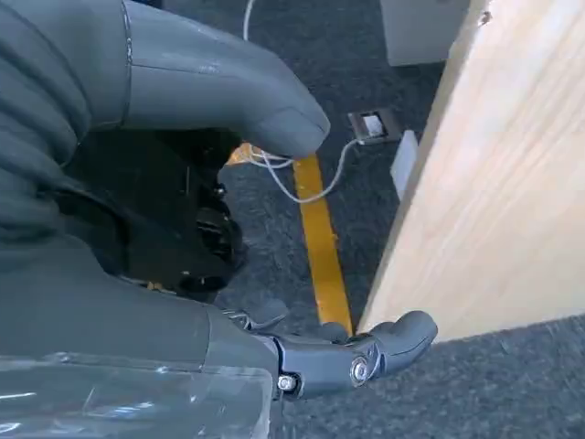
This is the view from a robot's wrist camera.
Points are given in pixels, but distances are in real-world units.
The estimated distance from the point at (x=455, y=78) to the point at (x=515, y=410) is 77.1 centimetres.
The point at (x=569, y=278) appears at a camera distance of 54.7 centimetres.
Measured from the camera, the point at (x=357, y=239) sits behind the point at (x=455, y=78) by 73.9 centimetres.
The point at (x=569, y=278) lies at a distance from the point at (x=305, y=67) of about 98.4 centimetres.
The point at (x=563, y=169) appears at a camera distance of 28.6 centimetres.
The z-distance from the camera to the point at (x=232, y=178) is 102.7 centimetres.
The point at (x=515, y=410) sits 72.4 centimetres from the camera.
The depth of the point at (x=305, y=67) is 125.9 centimetres.
